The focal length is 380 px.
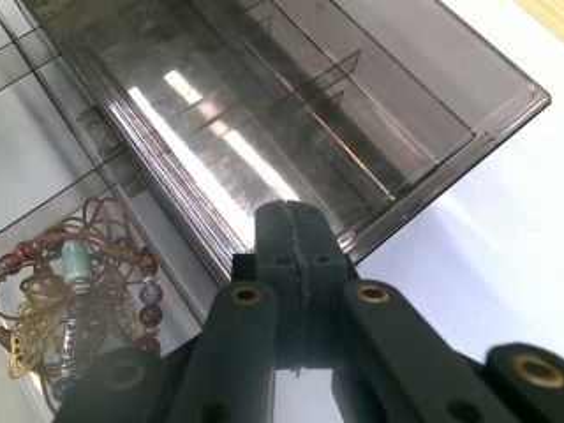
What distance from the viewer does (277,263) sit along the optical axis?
81 mm

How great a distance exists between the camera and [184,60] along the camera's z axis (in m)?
0.25

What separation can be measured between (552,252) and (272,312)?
232 millimetres

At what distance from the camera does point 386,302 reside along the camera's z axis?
70 millimetres

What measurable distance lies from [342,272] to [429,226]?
0.17m

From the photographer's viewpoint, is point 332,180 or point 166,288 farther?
point 332,180

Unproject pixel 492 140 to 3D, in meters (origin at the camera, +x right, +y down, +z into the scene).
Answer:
(0.073, -0.025, 0.139)

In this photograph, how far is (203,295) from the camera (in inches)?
8.12

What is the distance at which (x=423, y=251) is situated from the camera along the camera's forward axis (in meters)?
0.23

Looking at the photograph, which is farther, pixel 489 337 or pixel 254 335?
pixel 489 337

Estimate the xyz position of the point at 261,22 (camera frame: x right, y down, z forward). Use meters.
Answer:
(-0.014, -0.130, 0.260)

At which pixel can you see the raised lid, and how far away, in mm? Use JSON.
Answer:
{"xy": [372, 115], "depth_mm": 245}

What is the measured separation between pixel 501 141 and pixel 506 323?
0.12 m

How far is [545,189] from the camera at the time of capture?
24.9cm

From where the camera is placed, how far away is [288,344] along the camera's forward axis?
79mm

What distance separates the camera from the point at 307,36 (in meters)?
0.26

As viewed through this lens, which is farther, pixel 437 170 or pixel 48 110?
pixel 48 110

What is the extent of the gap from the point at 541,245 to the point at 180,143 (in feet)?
0.73
